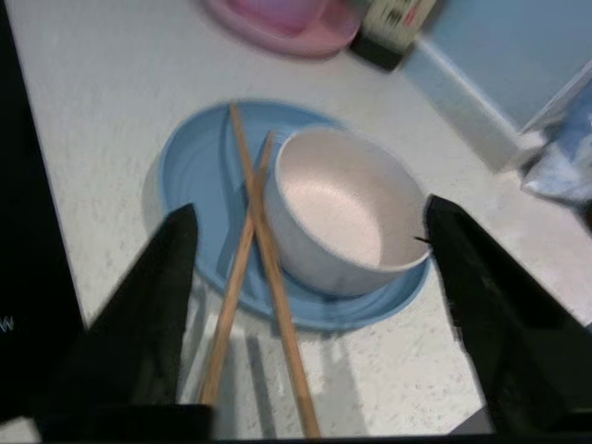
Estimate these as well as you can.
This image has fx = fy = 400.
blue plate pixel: (198, 166)
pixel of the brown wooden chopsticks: (271, 261)
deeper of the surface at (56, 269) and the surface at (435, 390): The surface at (435, 390)
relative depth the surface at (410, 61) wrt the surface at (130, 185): 266 millimetres
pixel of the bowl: (344, 213)
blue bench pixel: Not visible
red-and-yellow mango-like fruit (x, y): Can't see any red-and-yellow mango-like fruit
